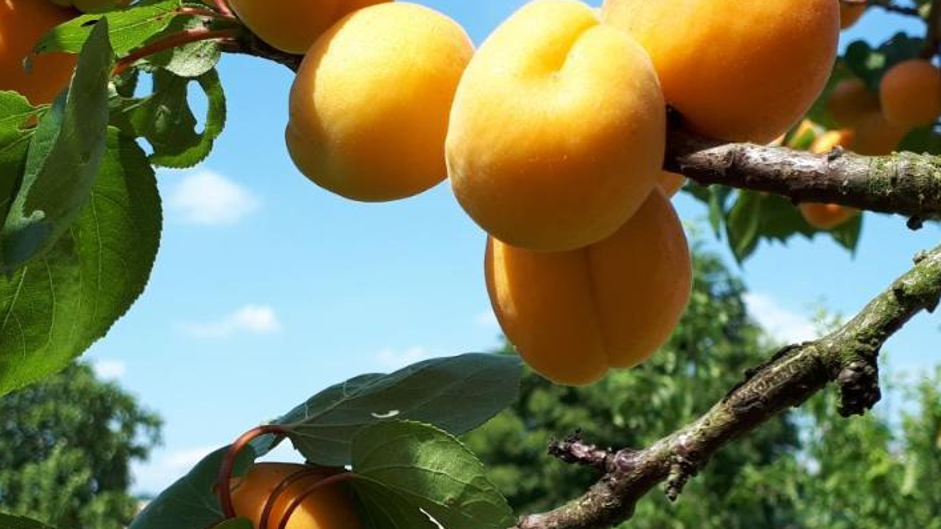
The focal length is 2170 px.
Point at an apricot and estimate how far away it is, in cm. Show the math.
Pixel: (557, 127)
Edge pixels: (531, 248), (579, 5)
Size in pixels = sqrt((579 - 531)**2 + (248 - 5)**2) = 248 px
Real size ~ 4.7 cm
Depth = focal length * real size / size in pixels = 2170 * 4.7 / 248 = 41.1 cm
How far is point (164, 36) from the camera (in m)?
0.478
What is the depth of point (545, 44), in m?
0.421
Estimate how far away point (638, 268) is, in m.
0.446
